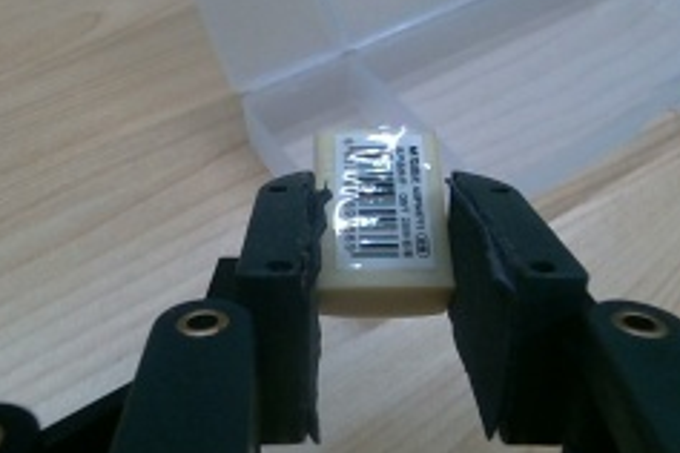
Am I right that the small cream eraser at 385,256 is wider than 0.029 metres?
No.
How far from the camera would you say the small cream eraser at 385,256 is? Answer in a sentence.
The camera sees the small cream eraser at 385,256 at a depth of 9.5 centimetres.
